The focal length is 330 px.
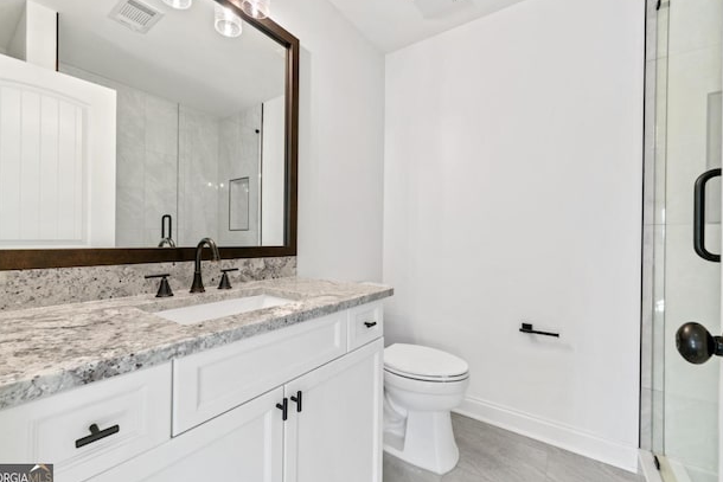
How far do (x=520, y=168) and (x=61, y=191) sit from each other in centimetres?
199

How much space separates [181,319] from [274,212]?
668 mm

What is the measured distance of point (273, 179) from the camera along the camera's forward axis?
5.15 ft

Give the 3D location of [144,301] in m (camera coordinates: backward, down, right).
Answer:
(-1.00, 0.18, -0.66)

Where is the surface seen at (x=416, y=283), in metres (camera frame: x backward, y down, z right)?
(-2.23, 0.28, 0.37)

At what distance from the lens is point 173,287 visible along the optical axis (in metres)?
1.19

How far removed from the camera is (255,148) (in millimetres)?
1486

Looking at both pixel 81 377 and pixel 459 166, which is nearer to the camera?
pixel 81 377

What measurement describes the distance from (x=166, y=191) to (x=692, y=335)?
1400mm

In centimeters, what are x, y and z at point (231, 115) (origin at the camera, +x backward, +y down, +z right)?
(-139, -54, -55)

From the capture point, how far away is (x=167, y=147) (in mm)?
1171

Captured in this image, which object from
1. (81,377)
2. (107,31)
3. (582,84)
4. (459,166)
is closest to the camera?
(81,377)

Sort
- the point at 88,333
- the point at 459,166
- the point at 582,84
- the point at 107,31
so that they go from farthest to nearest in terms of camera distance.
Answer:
the point at 459,166
the point at 582,84
the point at 107,31
the point at 88,333

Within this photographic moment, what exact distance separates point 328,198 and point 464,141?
0.91 m

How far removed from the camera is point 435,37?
7.01 feet

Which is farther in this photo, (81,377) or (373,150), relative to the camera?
(373,150)

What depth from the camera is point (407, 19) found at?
2.00 metres

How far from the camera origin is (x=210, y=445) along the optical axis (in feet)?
2.35

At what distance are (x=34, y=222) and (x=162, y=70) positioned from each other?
667 millimetres

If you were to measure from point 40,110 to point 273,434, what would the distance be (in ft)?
3.50

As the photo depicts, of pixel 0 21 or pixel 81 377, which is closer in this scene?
pixel 81 377

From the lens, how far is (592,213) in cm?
168

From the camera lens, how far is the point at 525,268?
73.2 inches
